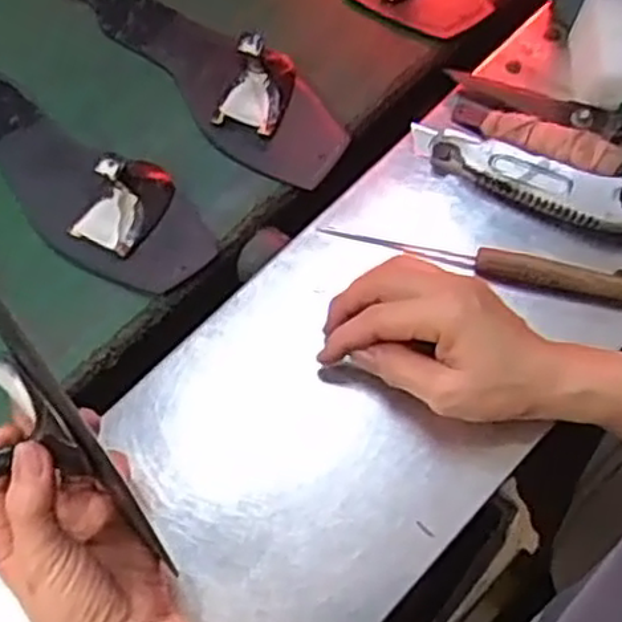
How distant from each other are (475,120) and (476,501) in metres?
0.256

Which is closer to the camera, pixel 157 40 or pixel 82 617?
pixel 82 617

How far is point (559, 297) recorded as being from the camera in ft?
1.747

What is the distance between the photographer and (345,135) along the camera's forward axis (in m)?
0.600

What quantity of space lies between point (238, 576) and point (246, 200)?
0.816ft

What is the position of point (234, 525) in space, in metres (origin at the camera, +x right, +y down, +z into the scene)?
(-0.043, 0.120, 0.481)

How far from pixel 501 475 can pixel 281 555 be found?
13.7 centimetres

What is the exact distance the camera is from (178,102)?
622 mm

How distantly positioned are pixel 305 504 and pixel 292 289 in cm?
13.2

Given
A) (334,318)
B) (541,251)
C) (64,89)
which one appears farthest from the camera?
(64,89)

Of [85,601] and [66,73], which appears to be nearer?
[85,601]

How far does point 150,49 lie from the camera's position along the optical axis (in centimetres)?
64.5

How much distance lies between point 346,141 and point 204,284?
0.455 feet

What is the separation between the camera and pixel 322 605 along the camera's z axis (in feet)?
1.514

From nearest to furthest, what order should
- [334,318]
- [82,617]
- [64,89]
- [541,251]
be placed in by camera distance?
[82,617], [334,318], [541,251], [64,89]

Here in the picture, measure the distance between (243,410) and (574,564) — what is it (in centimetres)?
25.2

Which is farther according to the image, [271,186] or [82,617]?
[271,186]

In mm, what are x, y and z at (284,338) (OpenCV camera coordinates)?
(-16, 17, 527)

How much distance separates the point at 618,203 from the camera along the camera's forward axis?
538 millimetres

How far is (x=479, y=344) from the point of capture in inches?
18.09

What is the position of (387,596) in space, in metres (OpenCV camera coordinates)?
(0.042, 0.155, 0.463)

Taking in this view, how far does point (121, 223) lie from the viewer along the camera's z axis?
572mm

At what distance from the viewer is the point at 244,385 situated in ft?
1.704
